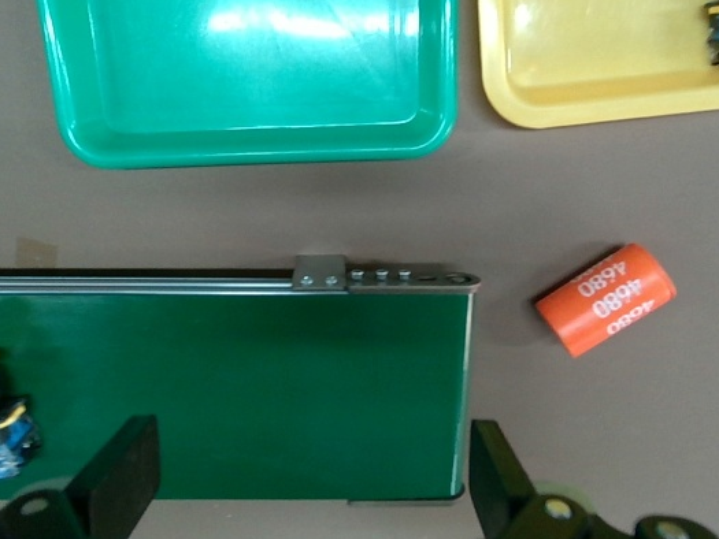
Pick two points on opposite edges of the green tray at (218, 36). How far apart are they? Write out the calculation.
Physical span ≈ 25.0 cm
Edges: (45, 38), (455, 38)
Span in the image = 455 − 45 = 410 px
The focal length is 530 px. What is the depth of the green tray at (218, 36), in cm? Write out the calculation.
Depth = focal length × physical span / span in the image = 530 × 25.0 / 410 = 32.3 cm
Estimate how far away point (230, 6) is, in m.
0.337
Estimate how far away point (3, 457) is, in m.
0.323
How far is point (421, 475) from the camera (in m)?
0.354
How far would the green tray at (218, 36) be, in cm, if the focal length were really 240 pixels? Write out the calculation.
Depth = focal length × physical span / span in the image = 240 × 25.0 / 410 = 14.6 cm
